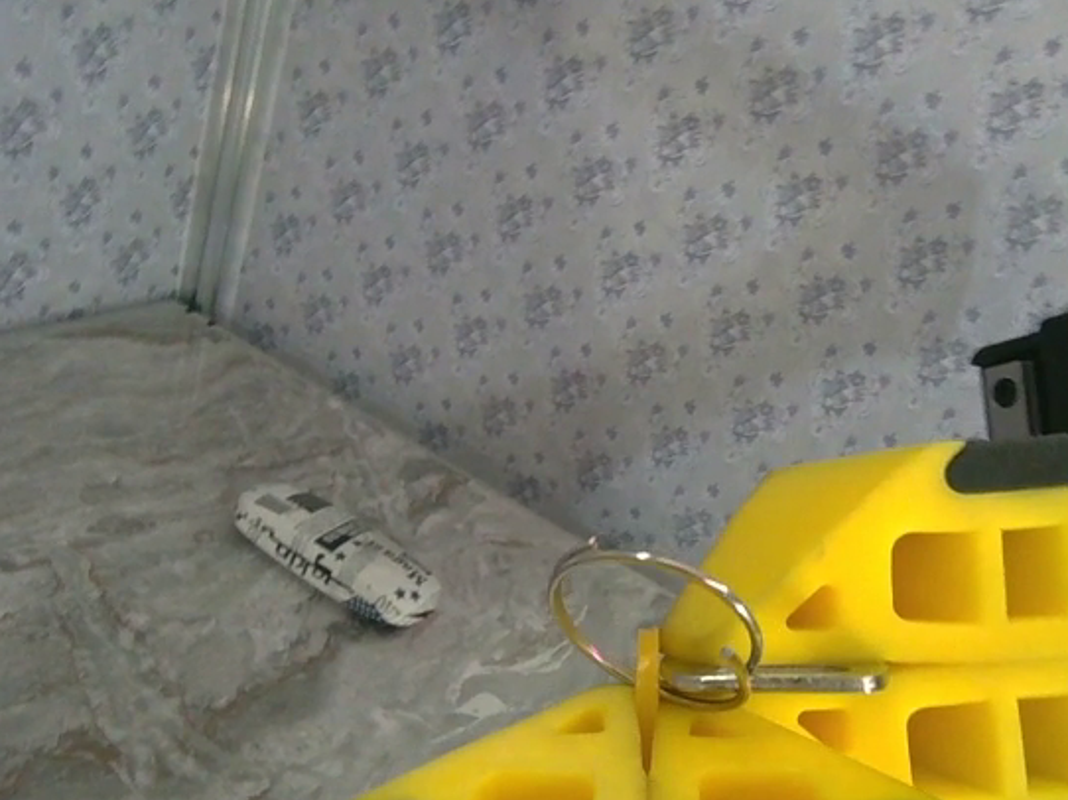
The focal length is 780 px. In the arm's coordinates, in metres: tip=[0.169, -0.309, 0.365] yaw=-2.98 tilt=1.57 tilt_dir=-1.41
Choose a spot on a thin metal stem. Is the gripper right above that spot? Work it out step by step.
Thin metal stem: at (812, 680)
Where the gripper would land: (645, 731)
Gap right in the picture: about 0.012 m
Gap up in the picture: about -0.005 m, ignoring height (the point only appears above the landing spot because of the viewpoint)
Picture right, in the arm's axes = (cos(yaw), sin(yaw)) = (cos(-2.98), sin(-2.98)) = (-0.987, -0.161)
Picture up, in the arm's axes = (-sin(yaw), cos(yaw)) = (0.161, -0.987)
Move = gap right * picture right + gap up * picture up = 0.012 * (-0.987, -0.161) + (-0.005) * (0.161, -0.987) = (-0.013, 0.003) m
New position = tip + move = (0.169, -0.309) + (-0.013, 0.003) = (0.156, -0.306) m
Distance to move = sqrt((-0.013)^2 + 0.003^2) = 0.013 m
Lined up (within 0.02 m)? 0.013 < 0.02, so yes
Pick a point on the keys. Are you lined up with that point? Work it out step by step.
Keys: at (645, 676)
Where the gripper would land: (645, 731)
Gap right in the picture: about -0.005 m
Gap up in the picture: about -0.004 m
Picture right, in the arm's axes = (cos(yaw), sin(yaw)) = (cos(-2.98), sin(-2.98)) = (-0.987, -0.161)
Picture up, in the arm's axes = (-sin(yaw), cos(yaw)) = (0.161, -0.987)
Move = gap right * picture right + gap up * picture up = -0.005 * (-0.987, -0.161) + (-0.004) * (0.161, -0.987) = (0.004, 0.005) m
New position = tip + move = (0.169, -0.309) + (0.004, 0.005) = (0.173, -0.304) m
Distance to move = sqrt(0.004^2 + 0.005^2) = 0.006 m
Lined up (within 0.02 m)? 0.006 < 0.02, so yes
